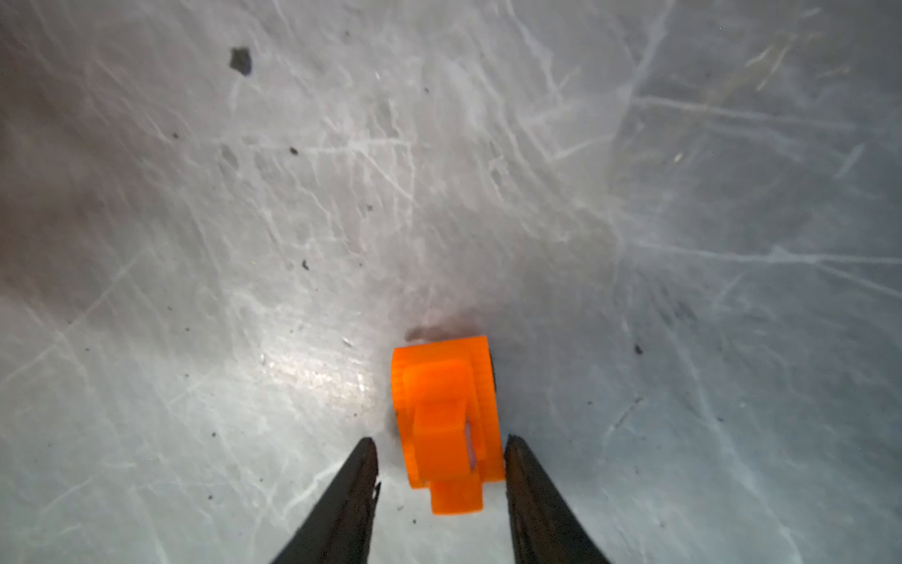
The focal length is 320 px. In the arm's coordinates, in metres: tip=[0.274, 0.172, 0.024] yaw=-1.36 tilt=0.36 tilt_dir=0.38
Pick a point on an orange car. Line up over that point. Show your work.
Orange car: at (445, 415)
Spot straight below the gripper: (437, 453)
Offset right in the picture ≈ 0.002 m
Offset up in the picture ≈ 0.020 m
Picture right, in the arm's axes = (cos(yaw), sin(yaw)) = (cos(-1.36), sin(-1.36)) = (0.209, -0.978)
Picture up, in the arm's axes = (-sin(yaw), cos(yaw)) = (0.978, 0.209)
Move = offset right × picture right + offset up × picture up = 0.002 × (0.209, -0.978) + 0.020 × (0.978, 0.209) = (0.020, 0.002) m
Goal = tip + move = (0.274, 0.172) + (0.020, 0.002) = (0.294, 0.174) m
Length of the move = √(0.020² + 0.002²) = 0.02010 m
Already lined up (within 0.02 m)? 0.02010 ≥ 0.02, so no
